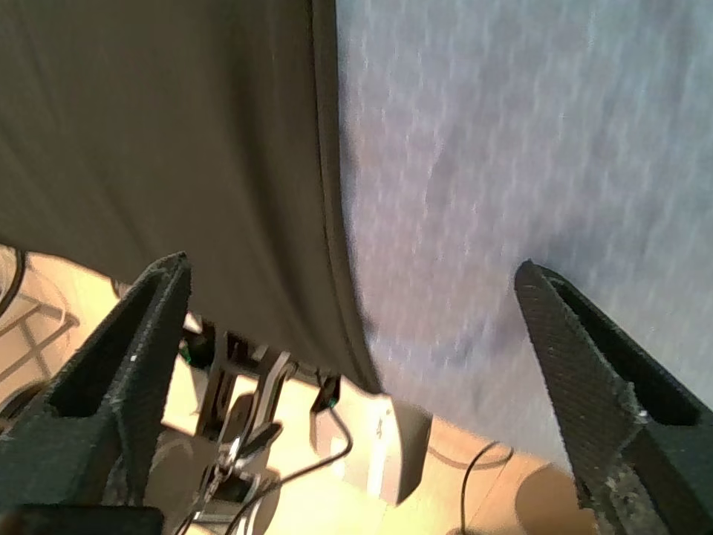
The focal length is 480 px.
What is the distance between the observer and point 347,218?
152 mm

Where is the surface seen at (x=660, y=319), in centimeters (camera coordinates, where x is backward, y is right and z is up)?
(-13.6, 8.2, -1.4)

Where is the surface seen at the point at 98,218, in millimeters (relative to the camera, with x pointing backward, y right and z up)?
(-195, -110, 21)

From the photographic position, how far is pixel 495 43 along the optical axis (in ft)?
0.366

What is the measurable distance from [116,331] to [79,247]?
0.554 feet

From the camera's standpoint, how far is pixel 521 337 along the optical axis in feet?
0.502

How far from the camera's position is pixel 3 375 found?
1603mm

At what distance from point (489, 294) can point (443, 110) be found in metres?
0.059

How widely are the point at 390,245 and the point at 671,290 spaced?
0.250 feet

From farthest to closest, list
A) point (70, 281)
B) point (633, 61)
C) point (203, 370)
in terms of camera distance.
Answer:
1. point (70, 281)
2. point (203, 370)
3. point (633, 61)

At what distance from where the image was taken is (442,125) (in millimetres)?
126

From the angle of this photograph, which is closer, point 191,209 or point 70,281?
point 191,209

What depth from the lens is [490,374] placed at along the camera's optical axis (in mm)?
169

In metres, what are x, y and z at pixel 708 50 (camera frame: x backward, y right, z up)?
(-0.099, 0.069, 0.043)

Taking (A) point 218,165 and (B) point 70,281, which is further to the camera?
(B) point 70,281

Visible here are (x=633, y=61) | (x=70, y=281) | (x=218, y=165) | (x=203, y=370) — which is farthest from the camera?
(x=70, y=281)

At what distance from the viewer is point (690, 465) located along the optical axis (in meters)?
0.064

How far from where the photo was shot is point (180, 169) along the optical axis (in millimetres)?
155

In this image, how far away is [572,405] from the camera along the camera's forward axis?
91 mm

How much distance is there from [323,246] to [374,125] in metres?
0.044

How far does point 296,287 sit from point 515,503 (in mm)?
958

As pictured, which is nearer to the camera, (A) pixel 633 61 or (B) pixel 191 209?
(A) pixel 633 61

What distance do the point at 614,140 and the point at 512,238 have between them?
36mm
